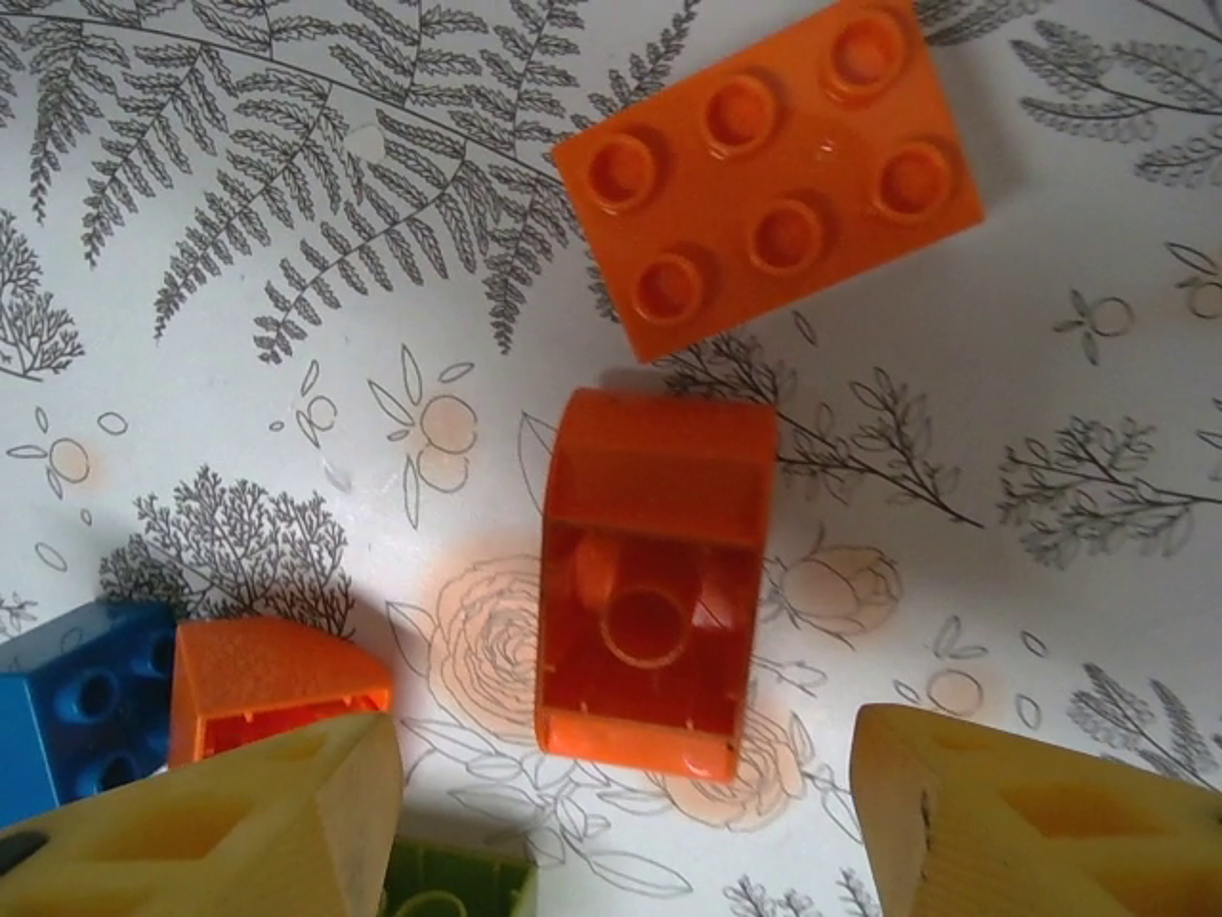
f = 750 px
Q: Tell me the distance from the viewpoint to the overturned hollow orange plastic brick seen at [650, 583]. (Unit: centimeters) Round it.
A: 11
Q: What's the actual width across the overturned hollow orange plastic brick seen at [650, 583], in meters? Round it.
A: 0.03
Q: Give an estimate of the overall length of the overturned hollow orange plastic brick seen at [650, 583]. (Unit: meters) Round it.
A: 0.06
